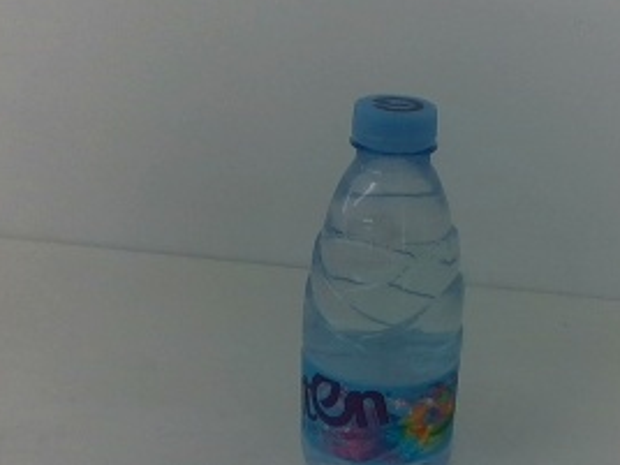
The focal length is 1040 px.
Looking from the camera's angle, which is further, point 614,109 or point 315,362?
point 614,109

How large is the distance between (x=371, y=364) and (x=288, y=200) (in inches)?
10.94

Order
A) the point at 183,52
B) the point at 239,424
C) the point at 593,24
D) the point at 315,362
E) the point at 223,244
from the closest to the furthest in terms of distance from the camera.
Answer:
the point at 315,362 < the point at 239,424 < the point at 593,24 < the point at 183,52 < the point at 223,244

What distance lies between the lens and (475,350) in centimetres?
57.5

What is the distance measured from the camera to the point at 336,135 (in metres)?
0.646

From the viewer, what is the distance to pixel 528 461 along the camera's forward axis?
47.7cm

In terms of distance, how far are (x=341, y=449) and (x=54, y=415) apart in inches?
5.97

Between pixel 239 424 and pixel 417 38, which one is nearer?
pixel 239 424

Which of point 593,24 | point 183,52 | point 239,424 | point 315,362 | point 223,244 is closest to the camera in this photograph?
point 315,362

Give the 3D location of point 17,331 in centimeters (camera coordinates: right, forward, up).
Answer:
(-15.3, 57.2, -5.3)

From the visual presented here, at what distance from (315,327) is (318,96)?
25.9cm

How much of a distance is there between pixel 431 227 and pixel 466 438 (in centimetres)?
14.0

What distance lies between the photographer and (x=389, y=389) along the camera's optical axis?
1.328 feet

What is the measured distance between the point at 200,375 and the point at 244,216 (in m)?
0.165

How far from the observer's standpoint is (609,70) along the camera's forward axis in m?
0.599

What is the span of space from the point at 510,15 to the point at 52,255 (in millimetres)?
316

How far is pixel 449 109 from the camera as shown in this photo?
627 mm

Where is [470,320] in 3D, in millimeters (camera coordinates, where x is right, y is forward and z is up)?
(94, 610, -52)

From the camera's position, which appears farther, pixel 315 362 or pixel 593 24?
pixel 593 24

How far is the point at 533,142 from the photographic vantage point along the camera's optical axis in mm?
624

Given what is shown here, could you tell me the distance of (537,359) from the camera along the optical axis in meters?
0.568

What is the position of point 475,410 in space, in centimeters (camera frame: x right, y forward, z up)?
(8.3, 51.6, -8.9)

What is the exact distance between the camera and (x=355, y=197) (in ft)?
1.300
